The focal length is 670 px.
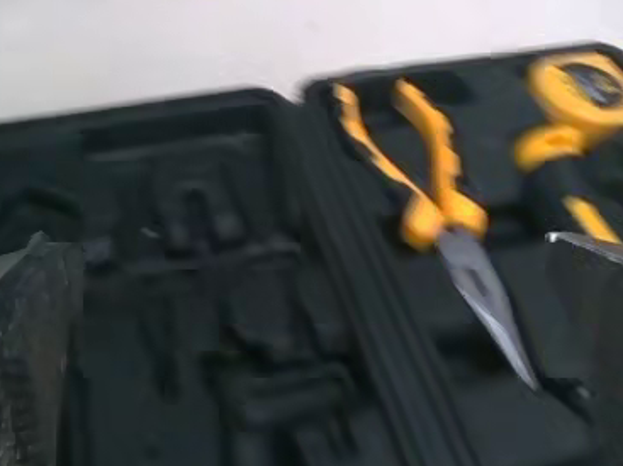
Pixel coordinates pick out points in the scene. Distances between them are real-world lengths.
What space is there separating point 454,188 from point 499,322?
0.210 ft

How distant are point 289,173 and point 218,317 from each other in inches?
2.93

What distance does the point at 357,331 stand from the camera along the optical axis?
0.799 ft

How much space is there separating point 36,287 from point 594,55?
1.131 feet

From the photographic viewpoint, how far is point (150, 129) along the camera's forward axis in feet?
1.005

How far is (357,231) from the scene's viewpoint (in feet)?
0.885

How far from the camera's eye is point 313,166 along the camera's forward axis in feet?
0.944

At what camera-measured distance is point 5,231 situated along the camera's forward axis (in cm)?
26.8

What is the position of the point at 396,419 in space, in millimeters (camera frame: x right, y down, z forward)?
(28, 62, 226)

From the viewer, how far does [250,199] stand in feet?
0.934

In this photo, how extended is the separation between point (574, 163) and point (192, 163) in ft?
0.558

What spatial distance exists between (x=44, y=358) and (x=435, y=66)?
0.292 m

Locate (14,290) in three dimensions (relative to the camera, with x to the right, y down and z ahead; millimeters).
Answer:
(-32, 6, 70)

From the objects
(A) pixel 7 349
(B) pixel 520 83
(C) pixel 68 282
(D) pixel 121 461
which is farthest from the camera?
(B) pixel 520 83

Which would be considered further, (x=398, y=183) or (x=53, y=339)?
(x=398, y=183)

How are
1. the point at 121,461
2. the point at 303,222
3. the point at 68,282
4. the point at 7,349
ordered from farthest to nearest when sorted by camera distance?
the point at 303,222
the point at 121,461
the point at 68,282
the point at 7,349

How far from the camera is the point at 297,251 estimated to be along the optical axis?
0.887 ft

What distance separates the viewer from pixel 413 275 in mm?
263

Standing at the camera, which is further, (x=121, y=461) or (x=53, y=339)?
(x=121, y=461)

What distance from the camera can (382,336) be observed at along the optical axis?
0.243 metres

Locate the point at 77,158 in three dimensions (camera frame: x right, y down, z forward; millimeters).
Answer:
(-105, -33, 290)

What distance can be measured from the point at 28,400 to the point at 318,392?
169 millimetres

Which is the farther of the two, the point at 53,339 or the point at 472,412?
the point at 472,412
